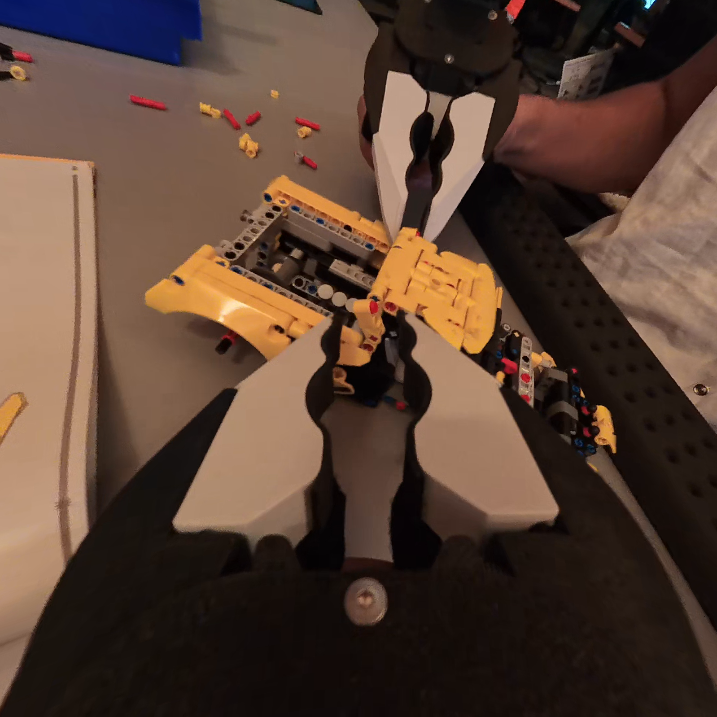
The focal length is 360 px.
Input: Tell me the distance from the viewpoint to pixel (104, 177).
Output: About 0.238 m
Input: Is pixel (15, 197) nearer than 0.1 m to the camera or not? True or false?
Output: False
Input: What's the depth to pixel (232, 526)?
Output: About 0.065 m
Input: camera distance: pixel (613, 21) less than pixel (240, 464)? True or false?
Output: False
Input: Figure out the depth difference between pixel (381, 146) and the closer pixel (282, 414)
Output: About 0.113 m
